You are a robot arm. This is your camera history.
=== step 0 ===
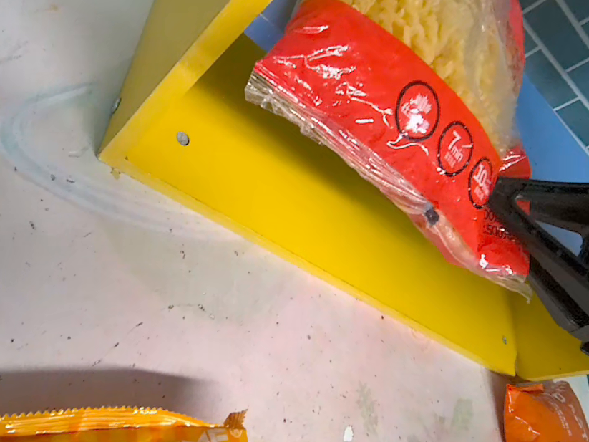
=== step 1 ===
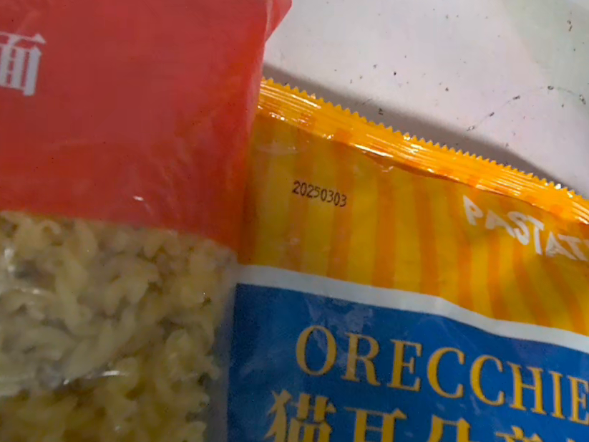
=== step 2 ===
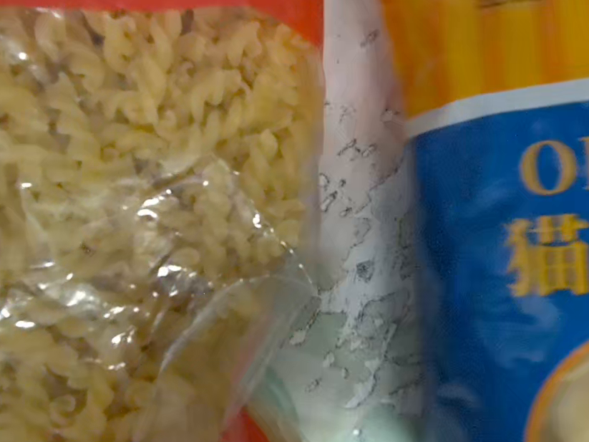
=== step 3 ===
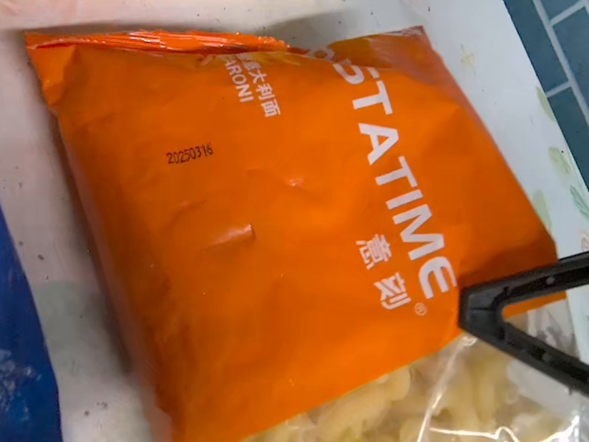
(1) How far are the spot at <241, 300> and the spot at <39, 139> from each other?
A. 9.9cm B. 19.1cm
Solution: A
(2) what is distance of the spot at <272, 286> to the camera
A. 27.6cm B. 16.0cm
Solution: B
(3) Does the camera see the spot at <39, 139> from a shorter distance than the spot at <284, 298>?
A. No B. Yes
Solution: A
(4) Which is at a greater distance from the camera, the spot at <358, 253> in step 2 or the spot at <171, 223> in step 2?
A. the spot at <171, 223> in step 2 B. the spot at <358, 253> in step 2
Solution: B
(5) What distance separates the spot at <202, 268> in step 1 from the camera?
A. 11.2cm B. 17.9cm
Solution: A
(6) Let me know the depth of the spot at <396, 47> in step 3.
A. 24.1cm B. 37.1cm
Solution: A
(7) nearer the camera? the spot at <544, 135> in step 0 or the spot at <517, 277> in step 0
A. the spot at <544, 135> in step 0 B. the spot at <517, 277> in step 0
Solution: B
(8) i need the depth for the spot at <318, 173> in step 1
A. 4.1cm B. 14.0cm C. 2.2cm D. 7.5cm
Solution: B
